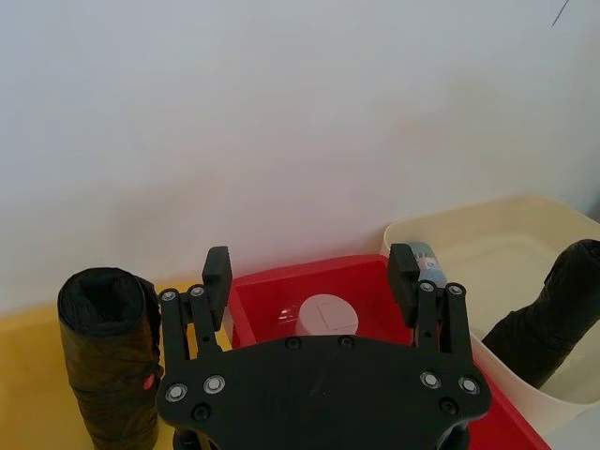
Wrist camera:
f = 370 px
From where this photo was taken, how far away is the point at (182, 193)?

30.3 cm

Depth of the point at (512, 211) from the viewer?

56.4 cm

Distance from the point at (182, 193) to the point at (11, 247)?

12.3 cm

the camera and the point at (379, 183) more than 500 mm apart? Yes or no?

no

